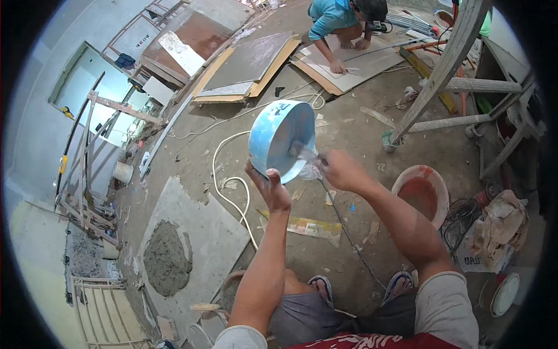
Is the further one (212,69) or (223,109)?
(212,69)

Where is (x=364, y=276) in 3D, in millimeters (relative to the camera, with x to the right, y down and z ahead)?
(344, 407, 573)

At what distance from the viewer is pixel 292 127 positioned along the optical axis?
404mm

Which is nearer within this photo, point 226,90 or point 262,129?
point 262,129

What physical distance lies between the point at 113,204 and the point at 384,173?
4.077 metres

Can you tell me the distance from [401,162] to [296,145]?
577 mm

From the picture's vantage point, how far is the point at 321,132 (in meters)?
0.913

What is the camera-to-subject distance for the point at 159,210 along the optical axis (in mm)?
1294

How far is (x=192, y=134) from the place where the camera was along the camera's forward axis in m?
1.529

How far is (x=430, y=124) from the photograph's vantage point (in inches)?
17.47

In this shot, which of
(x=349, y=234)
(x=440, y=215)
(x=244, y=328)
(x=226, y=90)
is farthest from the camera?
(x=226, y=90)

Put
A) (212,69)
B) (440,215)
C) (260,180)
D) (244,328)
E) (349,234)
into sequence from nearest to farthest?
(244,328), (260,180), (440,215), (349,234), (212,69)

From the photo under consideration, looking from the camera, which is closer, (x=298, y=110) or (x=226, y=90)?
(x=298, y=110)

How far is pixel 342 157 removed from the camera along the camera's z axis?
32.2cm

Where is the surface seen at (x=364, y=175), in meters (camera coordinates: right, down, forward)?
(0.153, 0.001, 0.297)

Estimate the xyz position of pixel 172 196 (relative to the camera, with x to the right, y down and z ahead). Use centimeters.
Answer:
(-89.0, 17.3, 129.0)

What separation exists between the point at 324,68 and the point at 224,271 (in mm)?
1443

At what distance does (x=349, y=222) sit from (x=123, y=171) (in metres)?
2.986

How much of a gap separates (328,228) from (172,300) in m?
1.273

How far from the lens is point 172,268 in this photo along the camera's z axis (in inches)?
39.51

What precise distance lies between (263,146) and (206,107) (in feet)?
5.192

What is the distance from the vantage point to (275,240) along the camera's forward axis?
33.8cm

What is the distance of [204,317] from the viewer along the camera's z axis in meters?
0.648
